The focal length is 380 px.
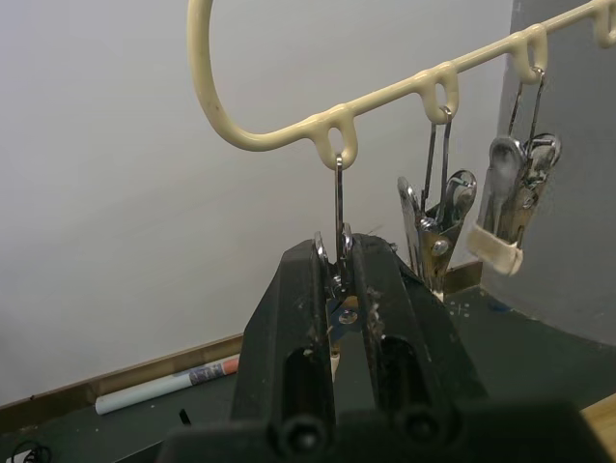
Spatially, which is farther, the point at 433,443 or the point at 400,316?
the point at 400,316

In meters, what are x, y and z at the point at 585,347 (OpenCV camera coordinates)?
(0.647, 0.270, 0.872)

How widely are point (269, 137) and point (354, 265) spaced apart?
5.9cm

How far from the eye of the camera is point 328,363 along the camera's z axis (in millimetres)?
67

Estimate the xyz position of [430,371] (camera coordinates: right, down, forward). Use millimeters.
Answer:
(20, 23, 62)

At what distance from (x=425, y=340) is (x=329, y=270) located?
0.035 metres

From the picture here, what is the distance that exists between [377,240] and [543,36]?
0.138 meters

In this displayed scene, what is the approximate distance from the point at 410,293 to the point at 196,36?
3.27 inches

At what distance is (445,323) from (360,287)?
0.017m

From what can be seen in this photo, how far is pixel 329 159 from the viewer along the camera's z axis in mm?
128

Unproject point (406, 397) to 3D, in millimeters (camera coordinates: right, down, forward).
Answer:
(17, 28, 65)

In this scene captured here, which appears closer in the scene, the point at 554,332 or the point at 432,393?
the point at 432,393

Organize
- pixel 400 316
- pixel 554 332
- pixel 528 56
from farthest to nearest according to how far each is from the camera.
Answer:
pixel 554 332
pixel 528 56
pixel 400 316

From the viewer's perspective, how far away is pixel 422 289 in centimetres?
7.7

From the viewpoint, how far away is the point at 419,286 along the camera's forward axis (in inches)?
3.05

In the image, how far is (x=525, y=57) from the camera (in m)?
0.164

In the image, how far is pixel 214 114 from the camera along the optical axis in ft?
0.363

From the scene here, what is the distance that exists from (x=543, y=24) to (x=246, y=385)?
0.190 metres

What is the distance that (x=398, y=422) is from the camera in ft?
0.168

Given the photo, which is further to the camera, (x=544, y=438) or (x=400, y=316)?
(x=400, y=316)

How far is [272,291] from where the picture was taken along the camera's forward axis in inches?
3.15

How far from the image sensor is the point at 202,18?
0.096 m

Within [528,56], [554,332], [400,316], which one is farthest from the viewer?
[554,332]
